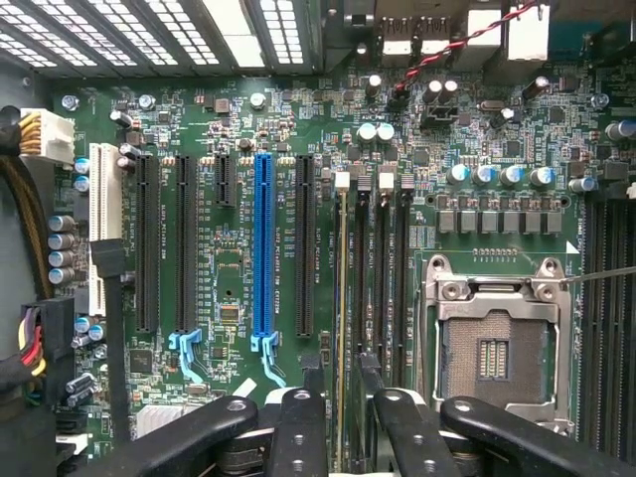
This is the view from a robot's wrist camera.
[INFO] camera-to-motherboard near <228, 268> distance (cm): 20.5
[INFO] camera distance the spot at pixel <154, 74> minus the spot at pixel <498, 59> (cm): 2.7
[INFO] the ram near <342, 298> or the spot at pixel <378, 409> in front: spot at pixel <378, 409>
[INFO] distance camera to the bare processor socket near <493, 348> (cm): 19.6
